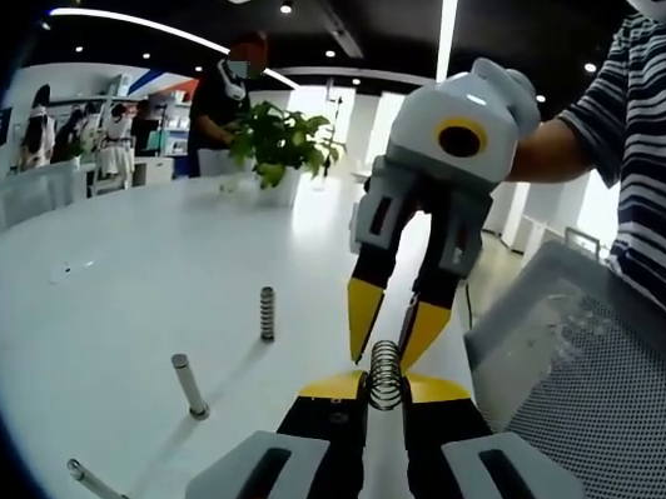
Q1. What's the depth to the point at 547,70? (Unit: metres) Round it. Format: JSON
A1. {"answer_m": 1.85}

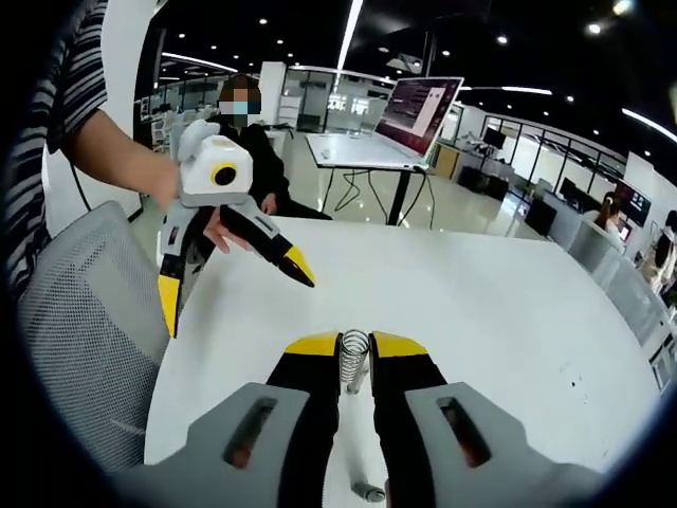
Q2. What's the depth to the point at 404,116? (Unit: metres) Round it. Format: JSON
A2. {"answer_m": 0.57}

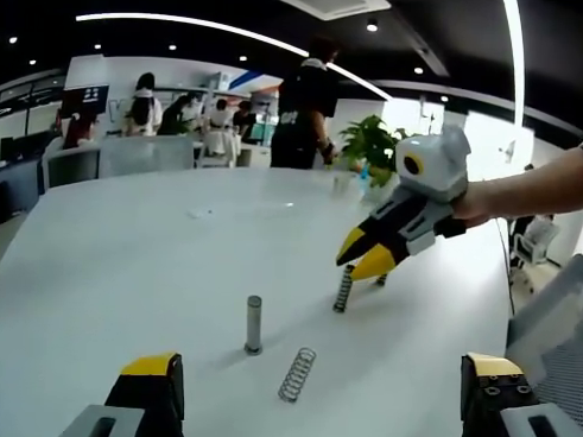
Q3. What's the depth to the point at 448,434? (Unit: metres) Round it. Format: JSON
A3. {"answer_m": 0.11}

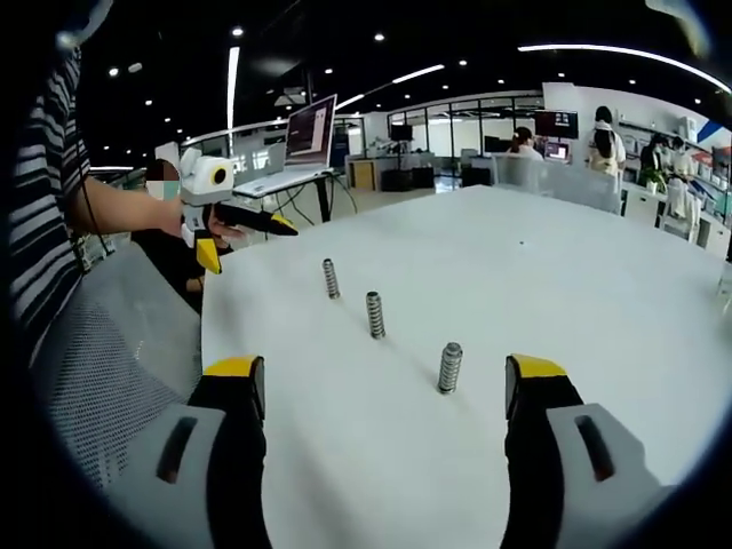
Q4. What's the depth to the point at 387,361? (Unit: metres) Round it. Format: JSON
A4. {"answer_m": 0.24}

